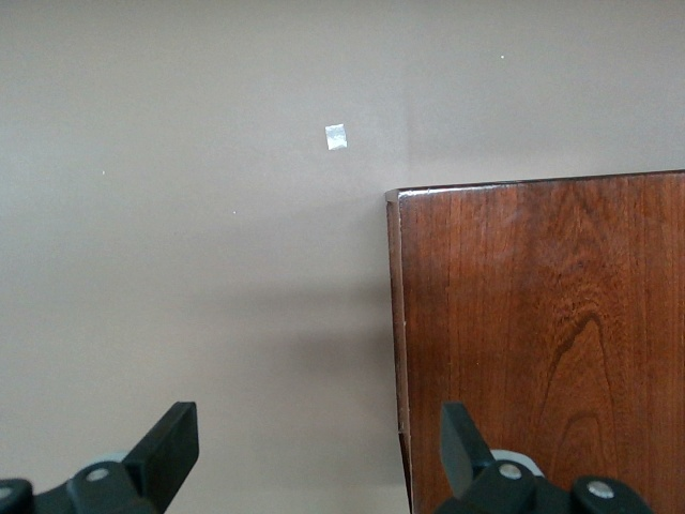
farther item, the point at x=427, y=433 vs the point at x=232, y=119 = point at x=232, y=119
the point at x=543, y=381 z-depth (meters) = 0.355
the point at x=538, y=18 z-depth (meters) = 0.504
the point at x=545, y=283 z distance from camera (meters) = 0.343
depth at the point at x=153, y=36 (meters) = 0.521
